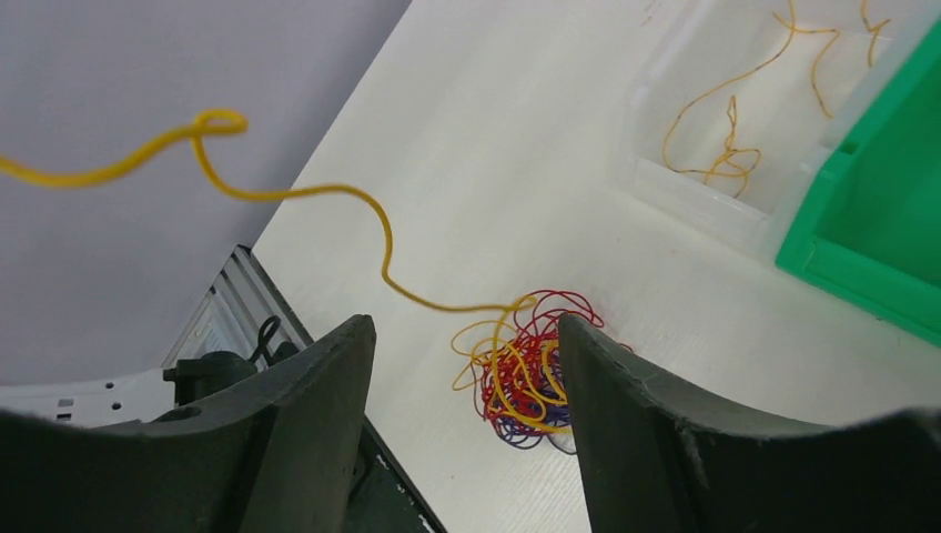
Q: In a straight line, how far is the green tray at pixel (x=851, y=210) from the fingertips (inches)? Just the number.
A: 10.9
